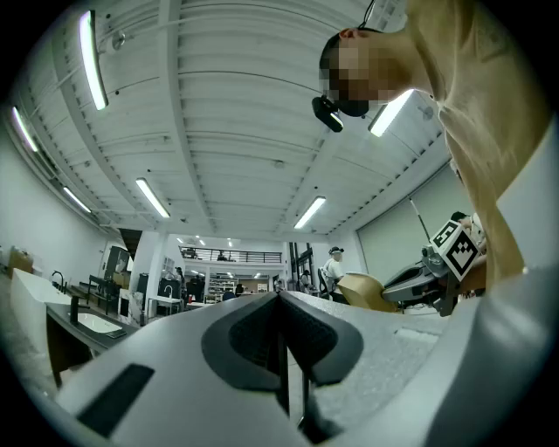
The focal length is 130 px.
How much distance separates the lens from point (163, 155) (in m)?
1.501

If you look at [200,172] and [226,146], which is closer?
[226,146]

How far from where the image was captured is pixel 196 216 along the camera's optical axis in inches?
119.99

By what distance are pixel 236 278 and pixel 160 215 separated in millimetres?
3514

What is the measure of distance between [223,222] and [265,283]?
10.201ft

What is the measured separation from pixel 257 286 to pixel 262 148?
4863mm

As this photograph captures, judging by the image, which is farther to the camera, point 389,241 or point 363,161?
point 389,241

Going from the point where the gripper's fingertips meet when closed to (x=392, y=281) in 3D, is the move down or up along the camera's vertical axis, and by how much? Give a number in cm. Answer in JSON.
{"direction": "down", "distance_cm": 7.1}

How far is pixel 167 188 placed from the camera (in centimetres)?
209.6

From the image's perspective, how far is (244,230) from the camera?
3904 mm

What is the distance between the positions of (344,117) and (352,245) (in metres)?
3.195

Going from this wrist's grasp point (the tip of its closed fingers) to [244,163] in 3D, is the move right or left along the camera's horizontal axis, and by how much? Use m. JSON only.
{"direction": "left", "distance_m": 0.523}

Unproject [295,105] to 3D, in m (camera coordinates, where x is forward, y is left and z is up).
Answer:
(1.179, -0.188, 1.340)

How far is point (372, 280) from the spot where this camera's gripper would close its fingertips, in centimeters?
22.7

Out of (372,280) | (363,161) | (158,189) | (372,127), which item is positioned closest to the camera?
(372,280)

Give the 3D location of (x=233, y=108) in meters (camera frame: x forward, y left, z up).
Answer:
(1.164, 0.510, 1.307)

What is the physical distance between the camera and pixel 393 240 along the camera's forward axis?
2.513 m

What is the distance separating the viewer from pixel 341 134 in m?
1.373

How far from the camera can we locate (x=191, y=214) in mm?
2940

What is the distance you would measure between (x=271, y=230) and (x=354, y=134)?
320.9 cm

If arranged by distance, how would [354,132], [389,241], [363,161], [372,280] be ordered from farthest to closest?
[389,241] → [363,161] → [354,132] → [372,280]

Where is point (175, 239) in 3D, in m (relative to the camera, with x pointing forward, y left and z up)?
(4.256, 3.947, -0.589)

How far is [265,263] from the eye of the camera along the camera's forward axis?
15.822 feet

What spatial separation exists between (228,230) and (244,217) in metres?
0.885

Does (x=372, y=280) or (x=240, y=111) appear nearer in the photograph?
(x=372, y=280)

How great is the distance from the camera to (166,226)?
317.0cm

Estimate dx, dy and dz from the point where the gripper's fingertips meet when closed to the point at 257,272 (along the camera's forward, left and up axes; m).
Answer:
(4.885, 0.864, -1.870)
